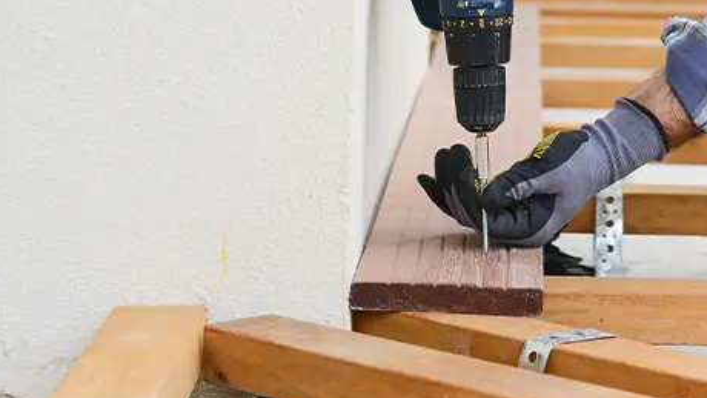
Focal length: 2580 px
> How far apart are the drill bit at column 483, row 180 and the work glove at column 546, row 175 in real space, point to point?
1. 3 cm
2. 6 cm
2.
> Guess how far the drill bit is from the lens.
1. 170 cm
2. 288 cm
1.
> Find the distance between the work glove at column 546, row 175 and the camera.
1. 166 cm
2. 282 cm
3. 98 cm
1.
